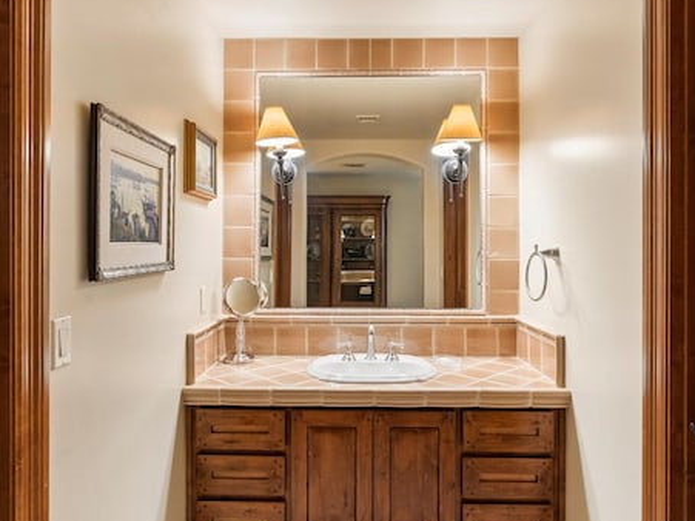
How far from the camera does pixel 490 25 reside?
2593mm

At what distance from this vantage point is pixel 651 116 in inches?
54.6

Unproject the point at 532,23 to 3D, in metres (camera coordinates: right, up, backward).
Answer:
(0.85, 1.08, -2.51)

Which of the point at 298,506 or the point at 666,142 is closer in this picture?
the point at 666,142

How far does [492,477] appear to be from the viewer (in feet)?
7.10

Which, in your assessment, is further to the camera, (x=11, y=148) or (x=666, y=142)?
(x=666, y=142)

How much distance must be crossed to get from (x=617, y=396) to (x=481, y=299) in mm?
1102

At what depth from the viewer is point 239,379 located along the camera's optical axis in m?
2.29

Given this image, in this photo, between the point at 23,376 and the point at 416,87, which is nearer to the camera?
the point at 23,376

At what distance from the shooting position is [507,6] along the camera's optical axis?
2.41 metres

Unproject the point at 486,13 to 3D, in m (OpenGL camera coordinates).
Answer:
(0.62, 1.11, -2.47)

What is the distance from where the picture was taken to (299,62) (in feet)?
8.89

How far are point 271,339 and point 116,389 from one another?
1.22 meters

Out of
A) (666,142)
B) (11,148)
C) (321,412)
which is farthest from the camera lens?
(321,412)

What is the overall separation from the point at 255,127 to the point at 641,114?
1.81 meters

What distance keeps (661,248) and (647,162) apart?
0.23 meters

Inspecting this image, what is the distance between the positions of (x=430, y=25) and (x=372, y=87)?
392 mm

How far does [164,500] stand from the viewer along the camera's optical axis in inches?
76.8

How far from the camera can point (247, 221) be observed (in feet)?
9.06

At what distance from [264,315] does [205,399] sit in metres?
0.66

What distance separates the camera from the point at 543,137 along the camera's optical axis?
7.80 ft

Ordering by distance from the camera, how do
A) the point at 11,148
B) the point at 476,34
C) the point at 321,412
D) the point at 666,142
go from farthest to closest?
1. the point at 476,34
2. the point at 321,412
3. the point at 666,142
4. the point at 11,148

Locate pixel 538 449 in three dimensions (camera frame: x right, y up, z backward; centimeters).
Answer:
(75, -74, -216)
